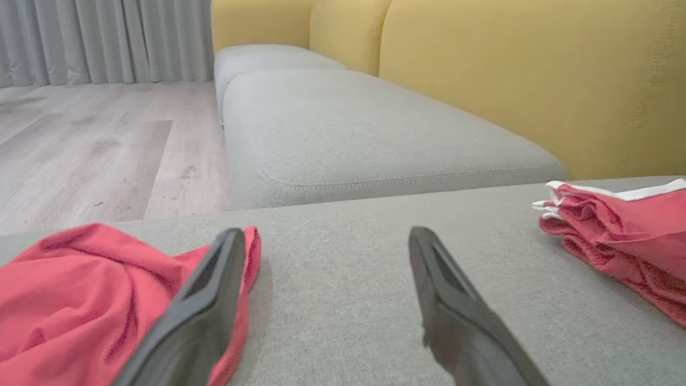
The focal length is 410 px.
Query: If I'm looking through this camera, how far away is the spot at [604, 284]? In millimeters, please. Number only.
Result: 297
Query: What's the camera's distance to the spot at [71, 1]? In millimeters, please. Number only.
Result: 2952
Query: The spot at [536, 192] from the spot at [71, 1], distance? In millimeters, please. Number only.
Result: 3614
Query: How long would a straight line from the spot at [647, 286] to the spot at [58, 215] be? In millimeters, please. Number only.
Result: 1377
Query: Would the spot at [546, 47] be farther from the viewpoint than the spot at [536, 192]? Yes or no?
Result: yes
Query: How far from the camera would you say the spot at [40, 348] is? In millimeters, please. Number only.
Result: 165
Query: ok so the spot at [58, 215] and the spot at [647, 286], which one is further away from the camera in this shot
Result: spot at [58, 215]
